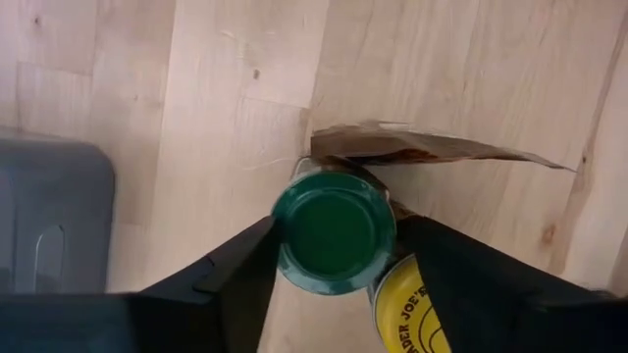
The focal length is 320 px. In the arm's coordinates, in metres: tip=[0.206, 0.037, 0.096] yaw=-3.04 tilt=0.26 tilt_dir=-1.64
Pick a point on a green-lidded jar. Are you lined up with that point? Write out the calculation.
Green-lidded jar: pixel (335, 219)
Spot straight below the gripper: (346, 235)
Error right in the picture ≈ -0.004 m
Error up in the picture ≈ 0.007 m
Picture right, in the arm's axes = (cos(yaw), sin(yaw)) = (cos(-3.04), sin(-3.04)) = (-0.995, -0.101)
Picture up, in the arm's axes = (-sin(yaw), cos(yaw)) = (0.101, -0.995)
Move = error right · picture right + error up · picture up = -0.004 · (-0.995, -0.101) + 0.007 · (0.101, -0.995) = (0.005, -0.007) m
Goal = tip + move = (0.206, 0.037) + (0.005, -0.007) = (0.211, 0.030) m
Length of the move = √(0.005² + (-0.007)²) = 0.009 m
Lined up (within 0.02 m)? 0.009 < 0.02, so yes
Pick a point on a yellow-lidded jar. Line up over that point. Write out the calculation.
Yellow-lidded jar: pixel (404, 315)
Spot straight below the gripper: (346, 235)
Error right in the picture ≈ 0.021 m
Error up in the picture ≈ -0.028 m
Picture right, in the arm's axes = (cos(yaw), sin(yaw)) = (cos(-3.04), sin(-3.04)) = (-0.995, -0.101)
Picture up, in the arm's axes = (-sin(yaw), cos(yaw)) = (0.101, -0.995)
Move = error right · picture right + error up · picture up = 0.021 · (-0.995, -0.101) + (-0.028) · (0.101, -0.995) = (-0.024, 0.026) m
Goal = tip + move = (0.206, 0.037) + (-0.024, 0.026) = (0.182, 0.063) m
Length of the move = √((-0.024)² + 0.026²) = 0.035 m
Lined up to begin with (within 0.02 m)? 0.035 ≥ 0.02, so no
